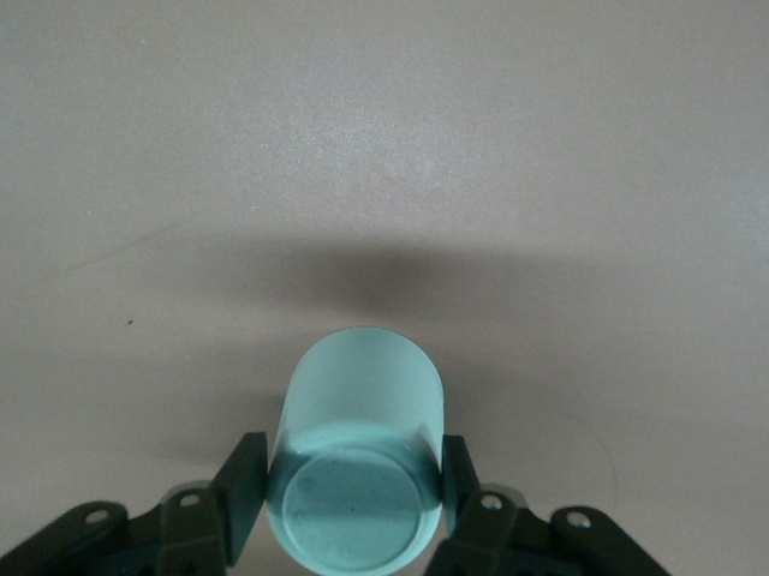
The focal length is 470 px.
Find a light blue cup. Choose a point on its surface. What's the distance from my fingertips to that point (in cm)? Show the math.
Where the fingertips would meet: pixel (356, 458), depth ≈ 16.4 cm
Light blue cup: pixel (353, 495), depth ≈ 13.8 cm
Ahead = object depth − fingertip depth = 13.8 − 16.4 = -2.6 cm
Right of the fingertips ≈ 0.1 cm
Down from the fingertips ≈ 0.2 cm
Total distance = √(ahead² + right² + down²) = √((-2.6)² + 0.1² + 0.2²) = 2.6 cm
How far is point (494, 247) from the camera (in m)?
0.211
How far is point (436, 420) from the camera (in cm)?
16.6
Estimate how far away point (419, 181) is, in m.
0.206
